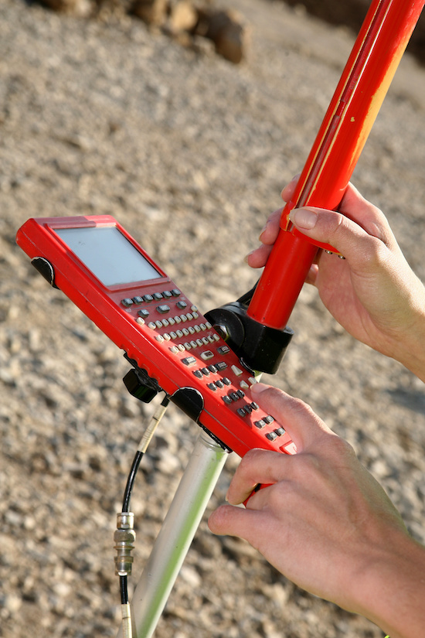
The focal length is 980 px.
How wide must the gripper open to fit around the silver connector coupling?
0.5 inches

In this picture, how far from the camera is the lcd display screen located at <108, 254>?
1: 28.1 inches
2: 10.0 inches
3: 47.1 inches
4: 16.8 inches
1: 28.1 inches

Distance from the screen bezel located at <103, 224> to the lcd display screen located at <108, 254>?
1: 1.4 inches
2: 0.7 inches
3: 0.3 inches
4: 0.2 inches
1: 1.4 inches

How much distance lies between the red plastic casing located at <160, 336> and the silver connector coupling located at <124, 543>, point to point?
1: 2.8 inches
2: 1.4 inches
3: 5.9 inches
3: 5.9 inches

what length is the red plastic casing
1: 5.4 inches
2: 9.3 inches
2: 9.3 inches

